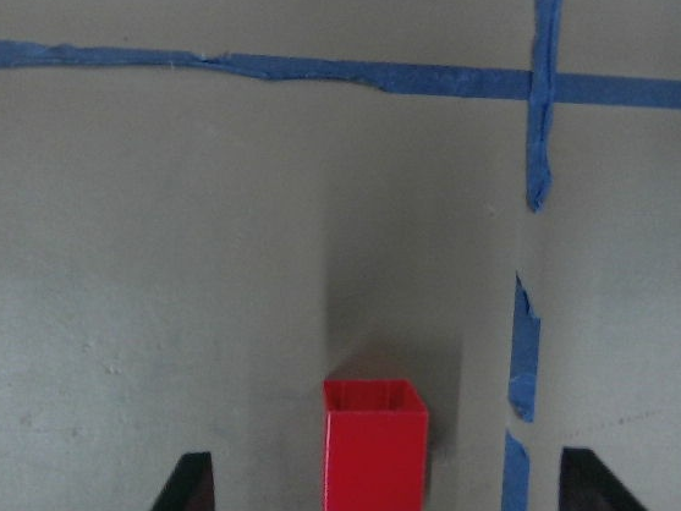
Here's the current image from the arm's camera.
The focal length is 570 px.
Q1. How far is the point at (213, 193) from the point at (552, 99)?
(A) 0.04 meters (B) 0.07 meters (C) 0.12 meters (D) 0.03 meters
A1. C

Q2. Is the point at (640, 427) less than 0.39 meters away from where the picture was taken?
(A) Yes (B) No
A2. A

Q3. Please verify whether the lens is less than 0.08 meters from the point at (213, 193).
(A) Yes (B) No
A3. B

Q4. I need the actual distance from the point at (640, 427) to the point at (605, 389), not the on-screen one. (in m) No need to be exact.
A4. 0.02 meters

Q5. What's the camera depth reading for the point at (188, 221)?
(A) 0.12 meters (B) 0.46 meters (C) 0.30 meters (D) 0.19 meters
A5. D

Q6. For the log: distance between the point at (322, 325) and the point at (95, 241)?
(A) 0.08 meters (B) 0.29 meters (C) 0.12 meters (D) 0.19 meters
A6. A

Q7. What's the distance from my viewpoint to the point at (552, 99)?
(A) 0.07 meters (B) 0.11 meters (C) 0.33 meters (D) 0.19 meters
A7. D

